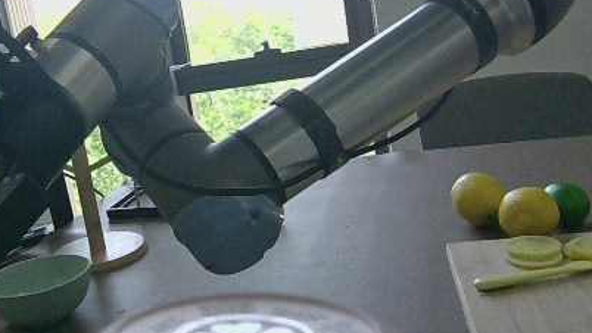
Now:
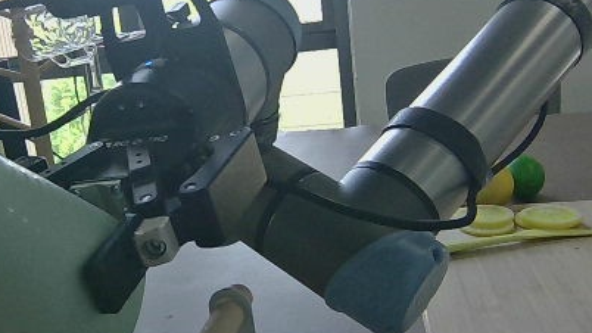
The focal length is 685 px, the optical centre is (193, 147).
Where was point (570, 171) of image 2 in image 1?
out of view
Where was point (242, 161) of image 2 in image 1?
moved
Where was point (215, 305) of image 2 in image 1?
moved
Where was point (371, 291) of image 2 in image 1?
moved
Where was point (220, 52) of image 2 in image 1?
moved
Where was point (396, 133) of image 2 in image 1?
moved
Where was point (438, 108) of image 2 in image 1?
moved
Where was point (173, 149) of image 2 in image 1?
moved
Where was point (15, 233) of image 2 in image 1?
moved
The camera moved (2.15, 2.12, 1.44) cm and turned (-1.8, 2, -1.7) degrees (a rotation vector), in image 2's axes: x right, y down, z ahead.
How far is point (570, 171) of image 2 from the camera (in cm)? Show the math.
In image 1: out of view, so can't triangulate
Estimated depth ~ 92.5 cm
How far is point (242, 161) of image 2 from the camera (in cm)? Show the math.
In image 1: it moved, so can't triangulate
Estimated depth ~ 27.5 cm
